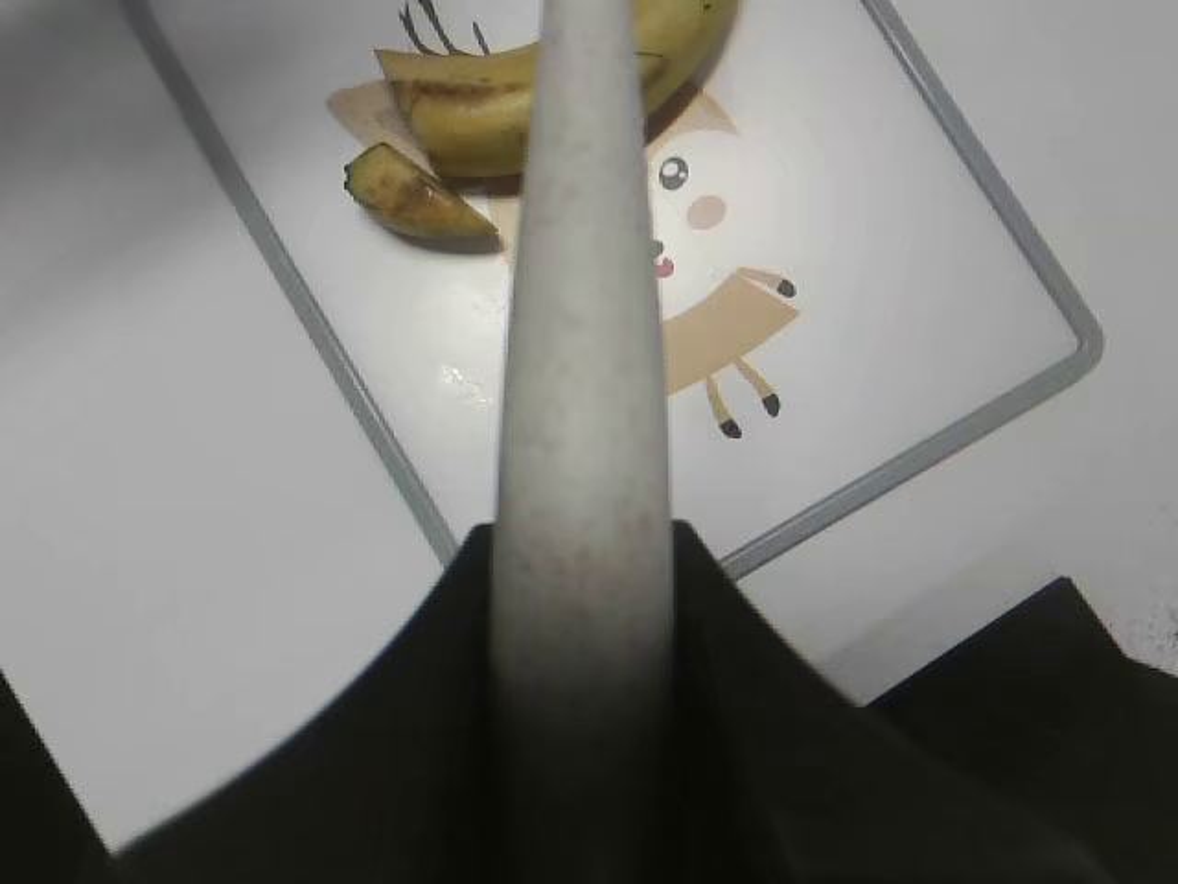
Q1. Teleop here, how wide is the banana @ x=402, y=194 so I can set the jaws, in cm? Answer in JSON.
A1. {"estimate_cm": 2.1}

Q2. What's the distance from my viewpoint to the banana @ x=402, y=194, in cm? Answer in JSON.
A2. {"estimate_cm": 28.9}

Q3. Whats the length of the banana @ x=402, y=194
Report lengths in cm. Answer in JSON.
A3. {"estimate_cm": 3.9}

